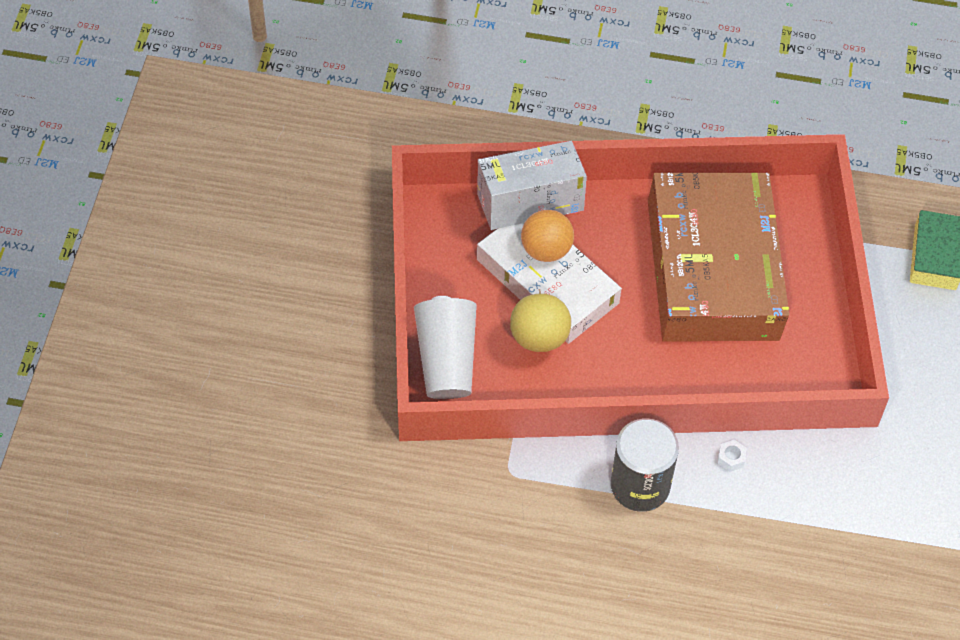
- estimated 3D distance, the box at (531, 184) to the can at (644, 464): 0.42 metres
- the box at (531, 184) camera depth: 2.58 metres
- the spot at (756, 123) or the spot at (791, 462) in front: the spot at (791, 462)
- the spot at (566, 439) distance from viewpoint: 2.52 metres
